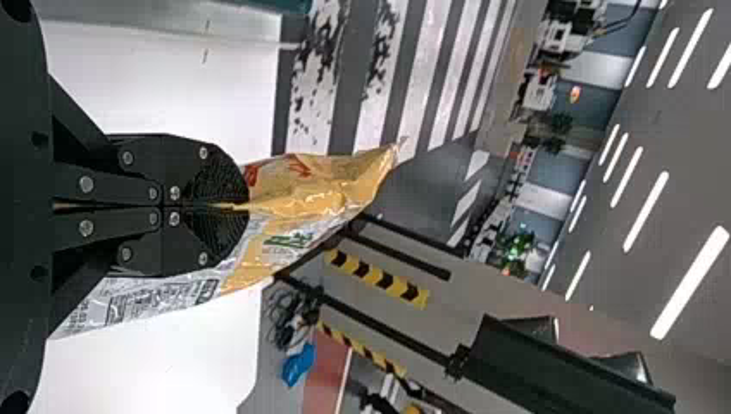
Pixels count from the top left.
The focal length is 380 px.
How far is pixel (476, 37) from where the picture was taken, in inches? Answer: 165.5 inches, roughly.
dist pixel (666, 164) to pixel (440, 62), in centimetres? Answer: Straight line: 406.1 centimetres.
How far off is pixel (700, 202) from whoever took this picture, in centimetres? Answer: Pixel (700, 202) sits about 378.8 centimetres away.
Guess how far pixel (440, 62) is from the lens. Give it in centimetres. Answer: Roughly 349.4 centimetres.
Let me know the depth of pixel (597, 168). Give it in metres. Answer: 11.304 metres.
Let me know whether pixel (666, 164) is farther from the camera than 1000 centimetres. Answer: No.
